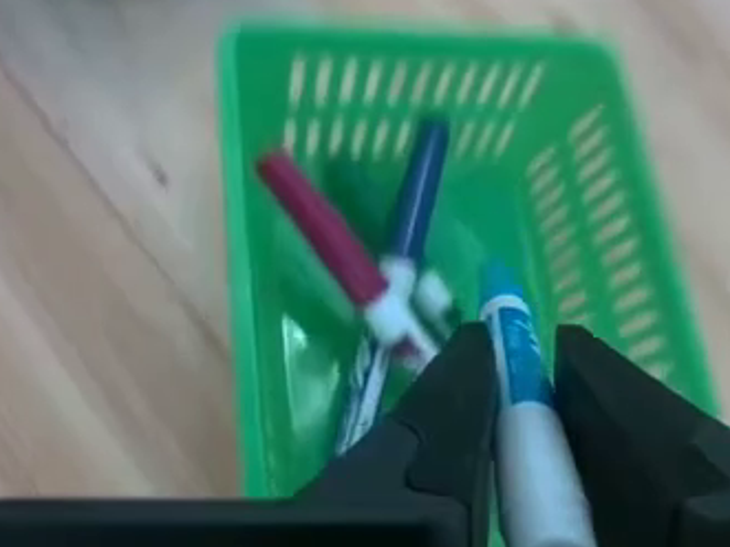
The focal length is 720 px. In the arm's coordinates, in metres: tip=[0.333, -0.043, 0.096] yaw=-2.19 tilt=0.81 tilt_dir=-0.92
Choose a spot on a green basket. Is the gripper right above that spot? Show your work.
Green basket: pixel (548, 201)
Where the gripper would land: (382, 436)
Gap right in the picture ≈ 0.049 m
Gap up in the picture ≈ 0.076 m
Picture right, in the arm's axes = (cos(yaw), sin(yaw)) = (cos(-2.19), sin(-2.19)) = (-0.580, -0.814)
Picture up, in the arm's axes = (-sin(yaw), cos(yaw)) = (0.814, -0.580)
Move = gap right * picture right + gap up * picture up = 0.049 * (-0.580, -0.814) + 0.076 * (0.814, -0.580) = (0.033, -0.084) m
Target = tip + move = (0.333, -0.043) + (0.033, -0.084) = (0.366, -0.127) m
Length of the move = sqrt(0.033^2 + (-0.084)^2) = 0.090 m
Lined up (within 0.02 m)? 0.090 >= 0.02, so no
